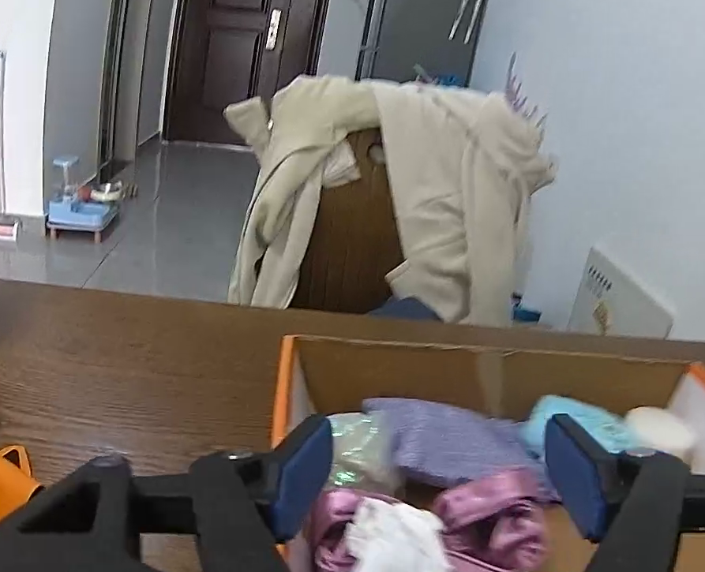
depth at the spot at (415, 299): 1.02 meters.
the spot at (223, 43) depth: 4.13 meters.
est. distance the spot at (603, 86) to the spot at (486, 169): 0.71 meters.
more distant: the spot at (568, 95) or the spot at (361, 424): The spot at (568, 95).
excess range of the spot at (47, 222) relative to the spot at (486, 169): 1.40 meters.
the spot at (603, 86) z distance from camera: 1.44 meters.
